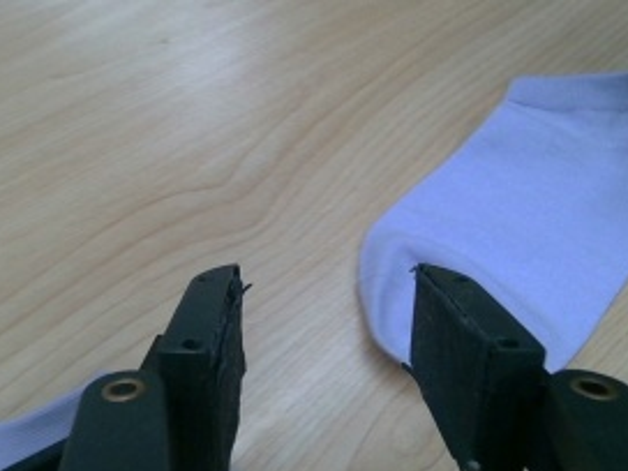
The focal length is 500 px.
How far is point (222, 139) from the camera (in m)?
0.221
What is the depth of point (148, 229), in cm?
19.7
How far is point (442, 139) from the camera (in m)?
0.220
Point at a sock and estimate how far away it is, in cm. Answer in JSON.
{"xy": [541, 213], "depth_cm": 19.6}
